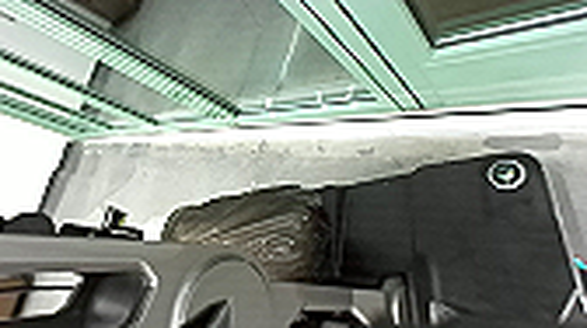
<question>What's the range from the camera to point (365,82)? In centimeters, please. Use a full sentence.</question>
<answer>Seen from the camera, point (365,82) lies at a depth of 87.7 cm.</answer>
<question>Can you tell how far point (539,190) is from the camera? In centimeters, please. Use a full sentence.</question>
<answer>The estimated depth of point (539,190) from the camera is 50.3 cm.</answer>
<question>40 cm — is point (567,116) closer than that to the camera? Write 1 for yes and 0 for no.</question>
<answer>0</answer>
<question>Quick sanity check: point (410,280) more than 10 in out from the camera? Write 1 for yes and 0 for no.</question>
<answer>1</answer>
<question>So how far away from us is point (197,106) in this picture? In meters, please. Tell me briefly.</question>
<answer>The camera sees point (197,106) at a depth of 1.518 m.</answer>
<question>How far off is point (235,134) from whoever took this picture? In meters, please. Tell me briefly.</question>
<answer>Point (235,134) appears at a camera distance of 1.671 m.</answer>
